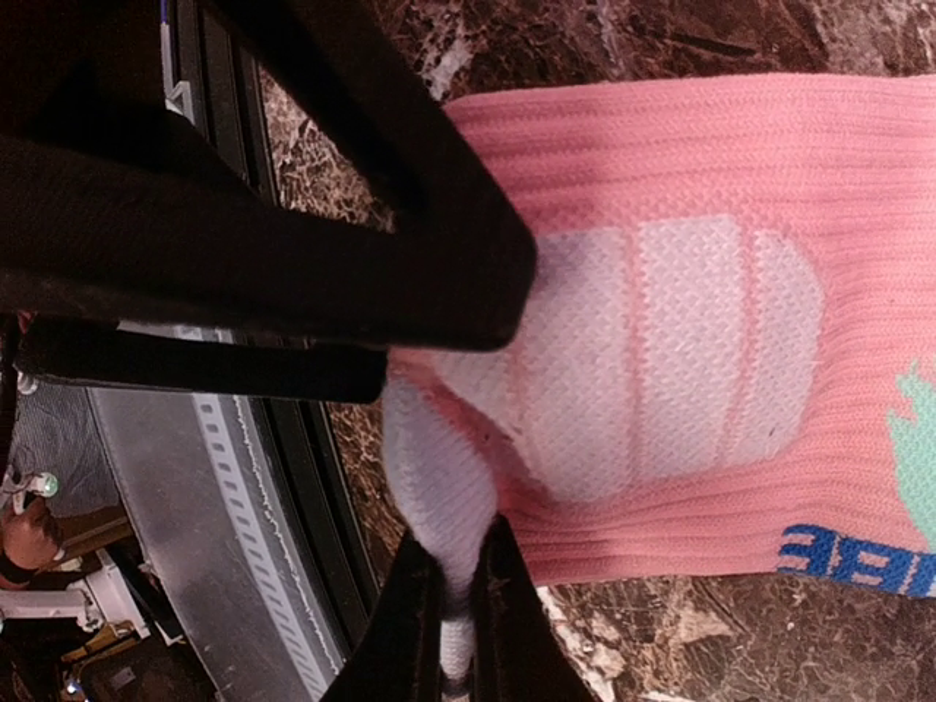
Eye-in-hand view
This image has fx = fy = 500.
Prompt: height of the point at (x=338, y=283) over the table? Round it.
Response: 0.07m

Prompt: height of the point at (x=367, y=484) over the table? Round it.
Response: 0.00m

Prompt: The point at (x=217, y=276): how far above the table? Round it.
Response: 0.08m

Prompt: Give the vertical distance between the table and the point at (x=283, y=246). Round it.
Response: 0.08m

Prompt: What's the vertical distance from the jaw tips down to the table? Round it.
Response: 0.05m

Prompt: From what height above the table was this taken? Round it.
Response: 0.10m

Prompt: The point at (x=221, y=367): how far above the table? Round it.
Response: 0.06m

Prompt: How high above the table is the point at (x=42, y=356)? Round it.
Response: 0.09m

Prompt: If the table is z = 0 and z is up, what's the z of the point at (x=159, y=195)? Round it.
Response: 0.09m

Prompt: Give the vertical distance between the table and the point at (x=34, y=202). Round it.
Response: 0.10m

